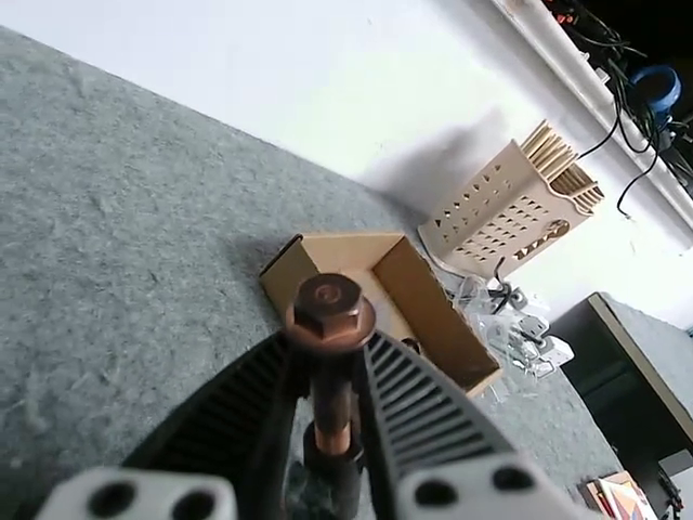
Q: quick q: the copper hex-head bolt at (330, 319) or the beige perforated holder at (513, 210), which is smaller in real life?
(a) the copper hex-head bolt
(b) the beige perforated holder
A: (a)
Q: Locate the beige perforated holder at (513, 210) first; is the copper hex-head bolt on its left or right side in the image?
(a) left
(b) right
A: (a)
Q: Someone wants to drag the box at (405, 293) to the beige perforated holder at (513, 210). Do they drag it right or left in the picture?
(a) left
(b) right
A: (b)
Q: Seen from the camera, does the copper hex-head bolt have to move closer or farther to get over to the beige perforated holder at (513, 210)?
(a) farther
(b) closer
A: (a)
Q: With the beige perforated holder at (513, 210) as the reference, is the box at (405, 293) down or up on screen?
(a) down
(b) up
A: (a)
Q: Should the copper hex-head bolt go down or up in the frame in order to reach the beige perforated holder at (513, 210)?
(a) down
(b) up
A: (b)
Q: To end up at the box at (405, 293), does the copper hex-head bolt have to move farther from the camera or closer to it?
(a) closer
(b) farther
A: (b)
